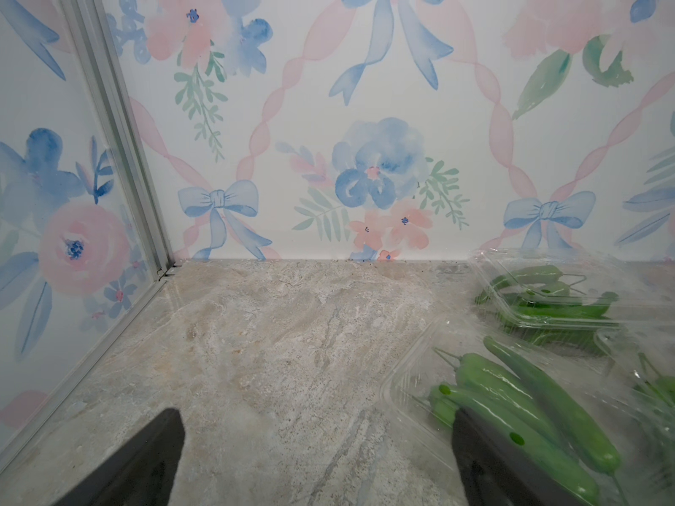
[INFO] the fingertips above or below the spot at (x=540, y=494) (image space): above
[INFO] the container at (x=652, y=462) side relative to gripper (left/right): right
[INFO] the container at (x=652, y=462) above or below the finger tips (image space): below
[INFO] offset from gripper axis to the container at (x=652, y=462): right by 0.27 m; down by 0.15 m
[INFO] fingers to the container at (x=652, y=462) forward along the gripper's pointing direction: 0.07 m
